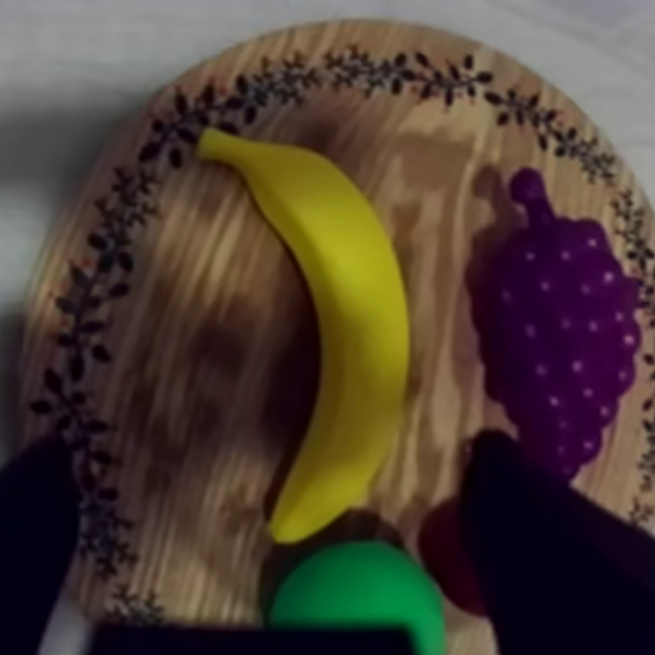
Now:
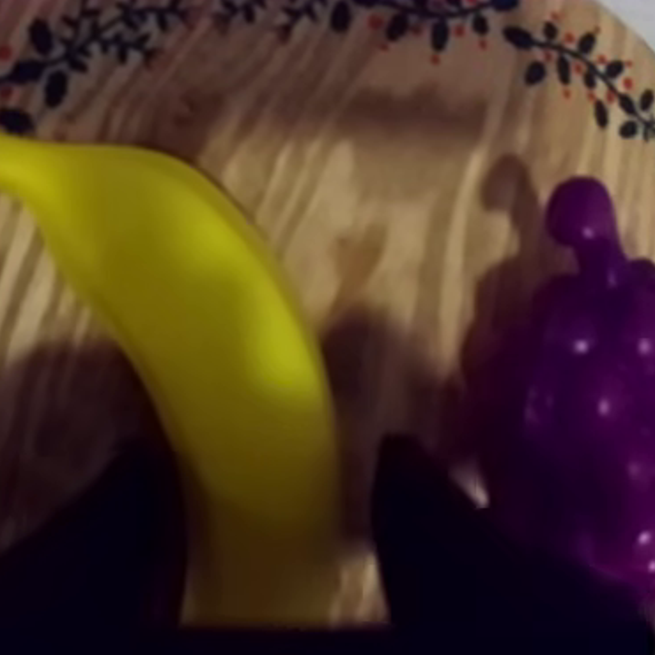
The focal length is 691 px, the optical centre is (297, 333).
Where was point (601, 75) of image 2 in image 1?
[542, 119]
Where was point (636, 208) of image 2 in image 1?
[566, 198]
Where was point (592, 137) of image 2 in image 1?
[537, 156]
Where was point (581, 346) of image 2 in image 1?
[531, 255]
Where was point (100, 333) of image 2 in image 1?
[267, 251]
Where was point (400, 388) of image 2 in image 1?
[431, 295]
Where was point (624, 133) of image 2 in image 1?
[557, 153]
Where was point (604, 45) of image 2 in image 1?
[544, 101]
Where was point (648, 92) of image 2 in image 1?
[573, 129]
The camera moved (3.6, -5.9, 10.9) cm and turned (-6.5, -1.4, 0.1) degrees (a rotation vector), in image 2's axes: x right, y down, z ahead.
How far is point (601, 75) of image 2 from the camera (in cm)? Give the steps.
Same point in image 1: (542, 119)
Lens distortion: too large to triangulate
Depth ≈ 15.7 cm
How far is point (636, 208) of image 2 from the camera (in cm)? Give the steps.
Same point in image 1: (566, 198)
Lens distortion: too large to triangulate
Depth ≈ 16.7 cm
